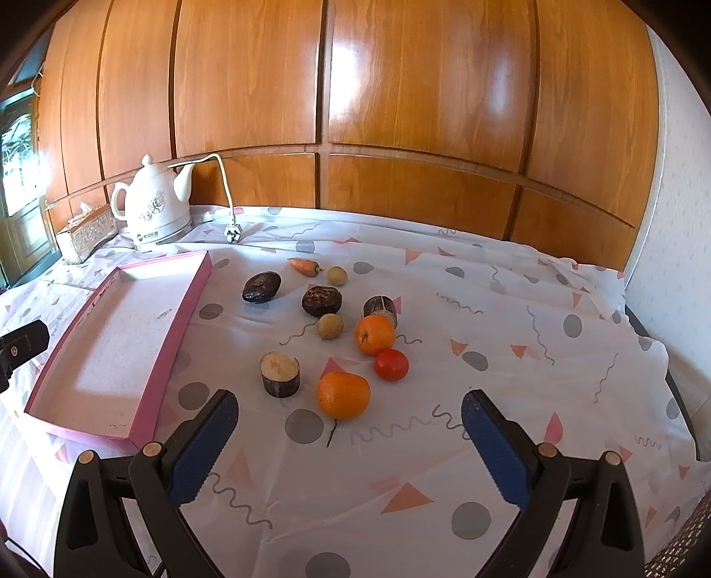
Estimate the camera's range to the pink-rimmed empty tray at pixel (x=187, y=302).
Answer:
around 27.3 centimeters
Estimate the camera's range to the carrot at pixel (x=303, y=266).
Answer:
around 37.0 centimeters
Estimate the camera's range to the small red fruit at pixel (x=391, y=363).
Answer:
around 23.5 centimeters
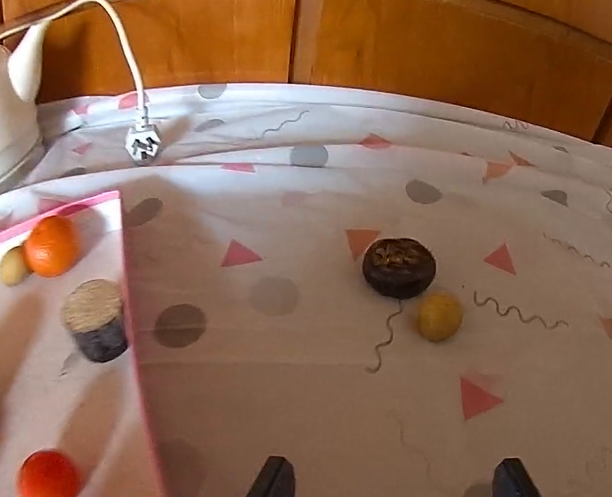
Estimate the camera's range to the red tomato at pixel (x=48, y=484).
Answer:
around 13.1 centimeters
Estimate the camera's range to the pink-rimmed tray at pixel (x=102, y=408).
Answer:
around 18.1 centimeters
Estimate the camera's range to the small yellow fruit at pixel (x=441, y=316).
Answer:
around 22.0 centimeters
